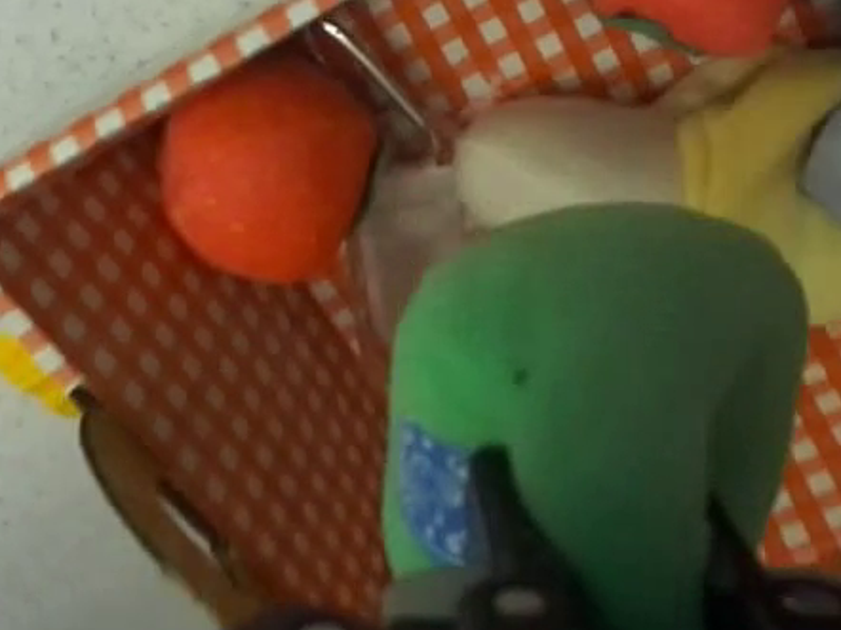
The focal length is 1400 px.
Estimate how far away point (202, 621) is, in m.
0.469
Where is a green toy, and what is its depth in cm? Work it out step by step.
Location: (600, 343)
Endpoints: (399, 330), (771, 505)
Apparent size = √((771 − 399)² + (505 − 330)²) = 411 px
Actual size ≈ 5.0 cm
Distance from the camera = focal length × actual size ÷ apparent size = 1400 × 5.0 ÷ 411 = 17.0 cm
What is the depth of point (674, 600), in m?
0.139
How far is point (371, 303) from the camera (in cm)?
38.2
